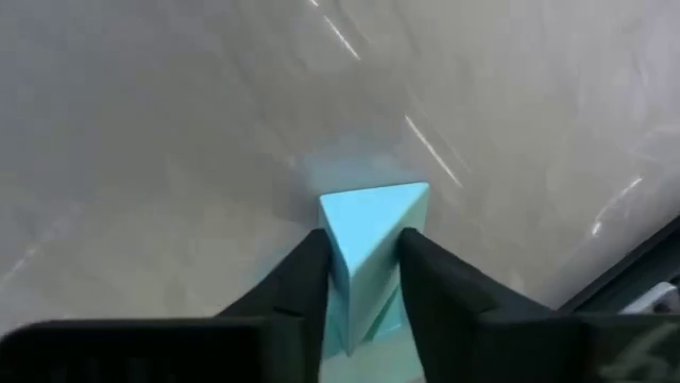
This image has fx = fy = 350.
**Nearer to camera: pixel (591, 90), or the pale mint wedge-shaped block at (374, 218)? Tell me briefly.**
The pale mint wedge-shaped block at (374, 218), it seems.

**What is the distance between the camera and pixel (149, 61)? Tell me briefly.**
89 mm.

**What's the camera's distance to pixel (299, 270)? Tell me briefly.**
Its depth is about 77 mm.

